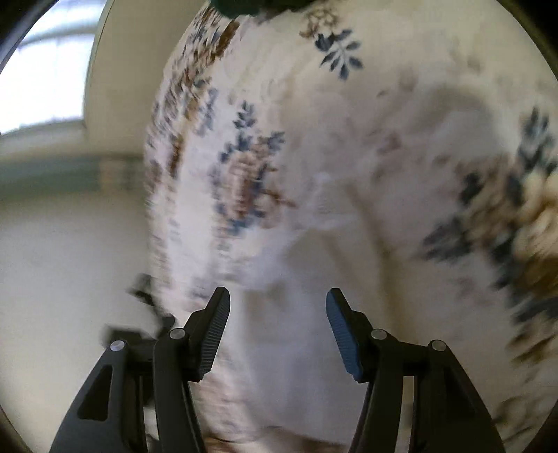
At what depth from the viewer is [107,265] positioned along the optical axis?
131.3 centimetres

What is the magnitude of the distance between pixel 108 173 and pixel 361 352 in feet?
5.978

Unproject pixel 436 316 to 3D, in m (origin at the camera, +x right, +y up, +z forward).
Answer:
(0.099, -0.050, 0.100)

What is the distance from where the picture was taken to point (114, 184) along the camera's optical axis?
125.1 centimetres

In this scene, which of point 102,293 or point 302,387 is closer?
point 302,387

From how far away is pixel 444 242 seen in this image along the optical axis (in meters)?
0.097

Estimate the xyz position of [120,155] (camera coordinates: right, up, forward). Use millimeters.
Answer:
(-1191, 611, 1195)

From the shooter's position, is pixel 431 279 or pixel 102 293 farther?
pixel 102 293

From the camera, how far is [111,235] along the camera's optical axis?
1.424 m

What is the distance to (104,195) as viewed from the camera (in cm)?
127.9

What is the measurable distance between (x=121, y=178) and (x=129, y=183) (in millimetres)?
81

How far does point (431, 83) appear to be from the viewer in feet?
0.268

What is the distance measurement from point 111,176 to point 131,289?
35.41 inches

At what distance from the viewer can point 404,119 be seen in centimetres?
10.4

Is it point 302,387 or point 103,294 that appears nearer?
point 302,387

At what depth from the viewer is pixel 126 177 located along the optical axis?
128.9 cm

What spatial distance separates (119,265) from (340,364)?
184.7cm

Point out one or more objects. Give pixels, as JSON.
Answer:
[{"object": "floral sheet", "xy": [348, 139]}, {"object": "pale wall", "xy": [70, 261]}, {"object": "window", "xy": [42, 76]}]
